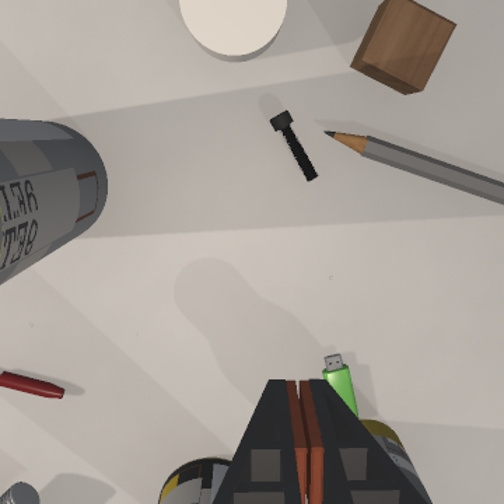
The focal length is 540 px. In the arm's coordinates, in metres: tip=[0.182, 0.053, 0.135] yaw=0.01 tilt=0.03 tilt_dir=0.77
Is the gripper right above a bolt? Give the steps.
Bolt: at (294, 144)
Going straight down, the gripper lands at: (269, 269)
Error right in the picture ~ 0.011 m
Error up in the picture ~ 0.058 m
Picture right, in the arm's axes = (cos(yaw), sin(yaw)) = (cos(0.01), sin(0.01)) = (1.000, 0.010)
Picture up, in the arm's axes = (-sin(yaw), cos(yaw)) = (-0.010, 1.000)
Move = error right * picture right + error up * picture up = 0.011 * (1.000, 0.010) + 0.058 * (-0.010, 1.000) = (0.010, 0.058) m
New position = tip + move = (0.182, 0.053) + (0.010, 0.058) = (0.192, 0.111) m
Length of the move = sqrt(0.010**2 + 0.058**2) = 0.059 m
Lined up (within 0.02 m)? 0.059 >= 0.02, so no
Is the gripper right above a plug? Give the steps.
Plug: at (340, 380)
Going straight down, the gripper lands at: (269, 269)
Error right in the picture ~ 0.034 m
Error up in the picture ~ -0.054 m
Picture right, in the arm's axes = (cos(yaw), sin(yaw)) = (cos(0.01), sin(0.01)) = (1.000, 0.010)
Picture up, in the arm's axes = (-sin(yaw), cos(yaw)) = (-0.010, 1.000)
Move = error right * picture right + error up * picture up = 0.034 * (1.000, 0.010) + (-0.054) * (-0.010, 1.000) = (0.035, -0.054) m
New position = tip + move = (0.182, 0.053) + (0.035, -0.054) = (0.217, -0.001) m
Length of the move = sqrt(0.035**2 + (-0.054)**2) = 0.064 m
Lined up (within 0.02 m)? 0.064 >= 0.02, so no
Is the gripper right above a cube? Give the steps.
Cube: at (402, 45)
Going straight down, the gripper lands at: (269, 269)
Error right in the picture ~ 0.050 m
Error up in the picture ~ 0.097 m
Picture right, in the arm's axes = (cos(yaw), sin(yaw)) = (cos(0.01), sin(0.01)) = (1.000, 0.010)
Picture up, in the arm's axes = (-sin(yaw), cos(yaw)) = (-0.010, 1.000)
Move = error right * picture right + error up * picture up = 0.050 * (1.000, 0.010) + 0.097 * (-0.010, 1.000) = (0.049, 0.098) m
New position = tip + move = (0.182, 0.053) + (0.049, 0.098) = (0.231, 0.151) m
Length of the move = sqrt(0.049**2 + 0.098**2) = 0.110 m
Lined up (within 0.02 m)? 0.110 >= 0.02, so no
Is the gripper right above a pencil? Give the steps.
Pencil: at (469, 182)
Going straight down, the gripper lands at: (269, 269)
Error right in the picture ~ 0.088 m
Error up in the picture ~ 0.041 m
Picture right, in the arm's axes = (cos(yaw), sin(yaw)) = (cos(0.01), sin(0.01)) = (1.000, 0.010)
Picture up, in the arm's axes = (-sin(yaw), cos(yaw)) = (-0.010, 1.000)
Move = error right * picture right + error up * picture up = 0.088 * (1.000, 0.010) + 0.041 * (-0.010, 1.000) = (0.088, 0.042) m
New position = tip + move = (0.182, 0.053) + (0.088, 0.042) = (0.270, 0.095) m
Length of the move = sqrt(0.088**2 + 0.042**2) = 0.098 m
Lined up (within 0.02 m)? 0.098 >= 0.02, so no
